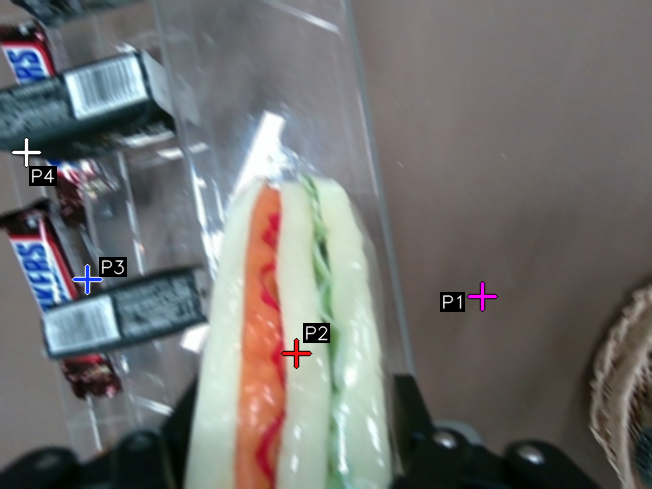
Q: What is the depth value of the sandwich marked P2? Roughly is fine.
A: About 126 millimetres from the camera.
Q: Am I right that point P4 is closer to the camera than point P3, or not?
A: yes
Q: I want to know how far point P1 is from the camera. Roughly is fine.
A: Its depth is about 328 millimetres.
